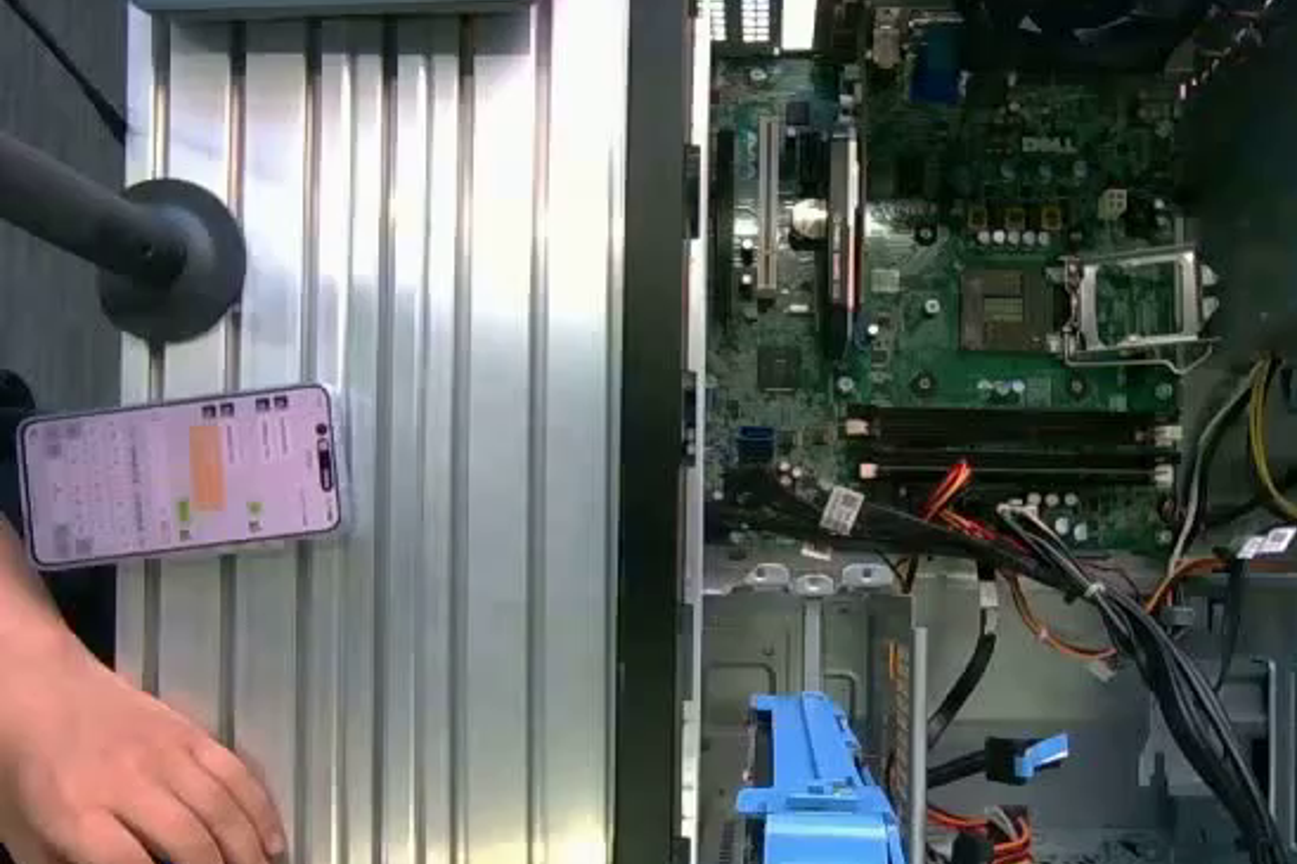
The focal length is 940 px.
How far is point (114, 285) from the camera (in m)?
0.472
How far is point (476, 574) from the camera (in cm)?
47.5
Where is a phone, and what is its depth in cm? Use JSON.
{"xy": [223, 469], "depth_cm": 46.8}
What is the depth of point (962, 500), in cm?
44.0
